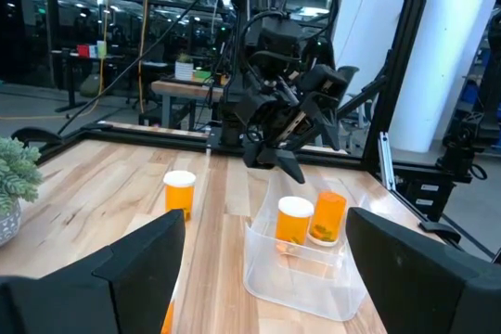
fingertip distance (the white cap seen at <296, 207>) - 29cm
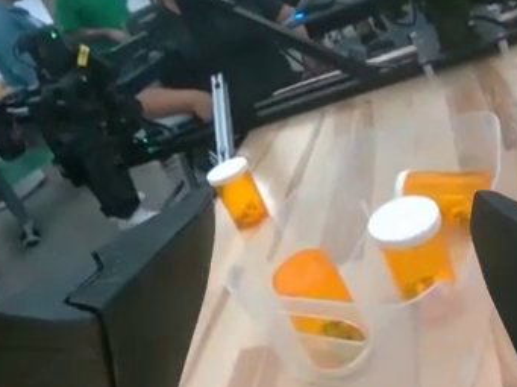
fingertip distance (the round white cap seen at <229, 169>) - 41cm
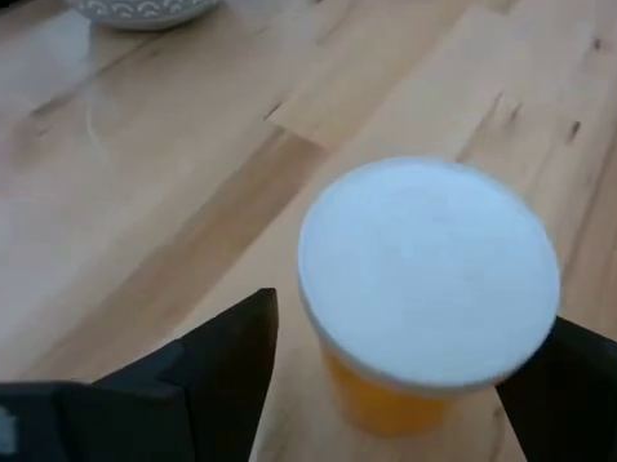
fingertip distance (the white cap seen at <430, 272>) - 4cm
